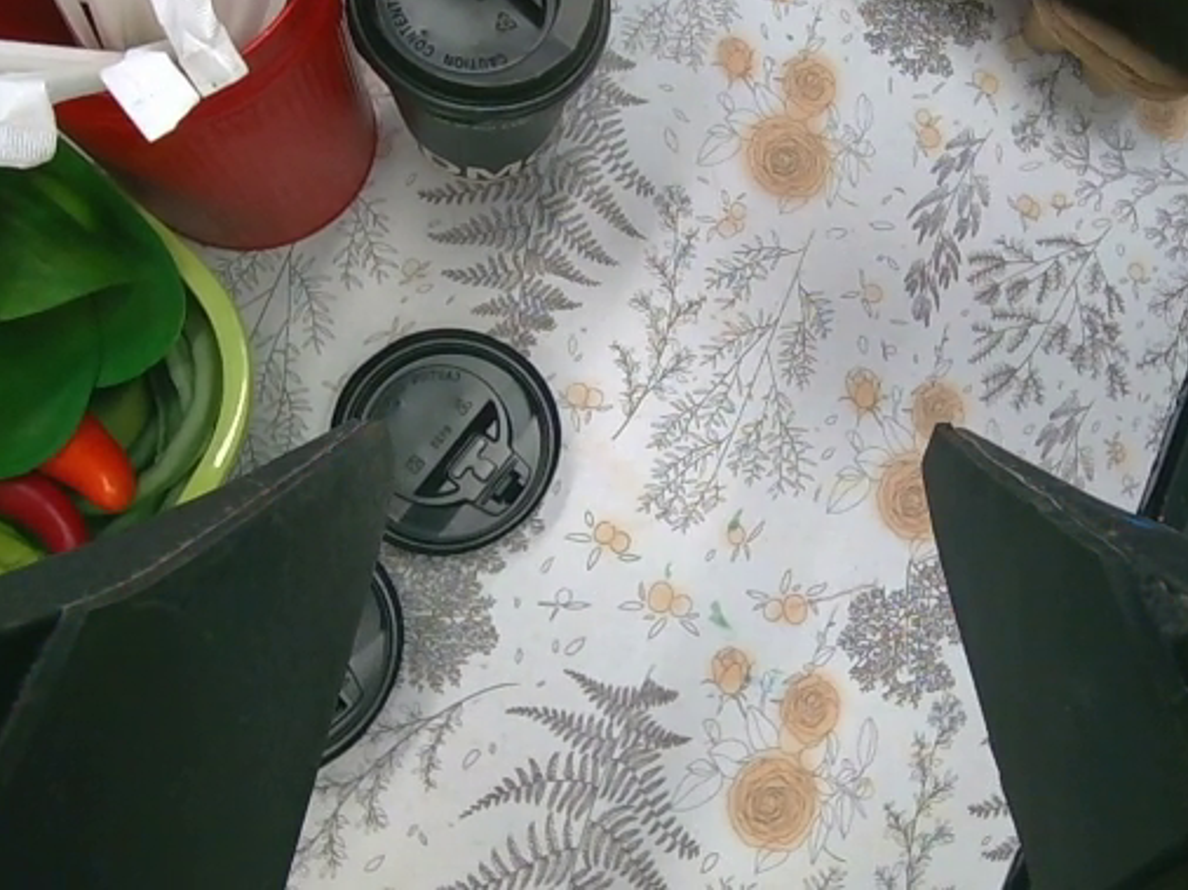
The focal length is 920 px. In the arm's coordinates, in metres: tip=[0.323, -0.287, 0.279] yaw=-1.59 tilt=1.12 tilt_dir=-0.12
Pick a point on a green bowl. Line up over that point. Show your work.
Green bowl: at (212, 379)
Spot straight below the gripper: (541, 511)
Gap right in the picture ≈ -0.119 m
Gap up in the picture ≈ 0.040 m
Picture right, in the arm's axes = (cos(yaw), sin(yaw)) = (cos(-1.59), sin(-1.59)) = (-0.019, -1.000)
Picture up, in the arm's axes = (-sin(yaw), cos(yaw)) = (1.000, -0.019)
Move = gap right * picture right + gap up * picture up = -0.119 * (-0.019, -1.000) + 0.040 * (1.000, -0.019) = (0.042, 0.118) m
Goal = tip + move = (0.323, -0.287) + (0.042, 0.118) = (0.365, -0.169) m
Distance to move = sqrt(0.042^2 + 0.118^2) = 0.125 m
Lined up to begin with (within 0.02 m)? 0.125 >= 0.02, so no
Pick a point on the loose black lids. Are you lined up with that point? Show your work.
Loose black lids: at (447, 440)
Spot straight below the gripper: (541, 511)
Gap right in the picture ≈ -0.041 m
Gap up in the picture ≈ 0.028 m
Picture right, in the arm's axes = (cos(yaw), sin(yaw)) = (cos(-1.59), sin(-1.59)) = (-0.019, -1.000)
Picture up, in the arm's axes = (-sin(yaw), cos(yaw)) = (1.000, -0.019)
Move = gap right * picture right + gap up * picture up = -0.041 * (-0.019, -1.000) + 0.028 * (1.000, -0.019) = (0.029, 0.040) m
Goal = tip + move = (0.323, -0.287) + (0.029, 0.040) = (0.352, -0.247) m
Distance to move = sqrt(0.029^2 + 0.040^2) = 0.049 m
Lined up (within 0.02 m)? 0.049 >= 0.02, so no
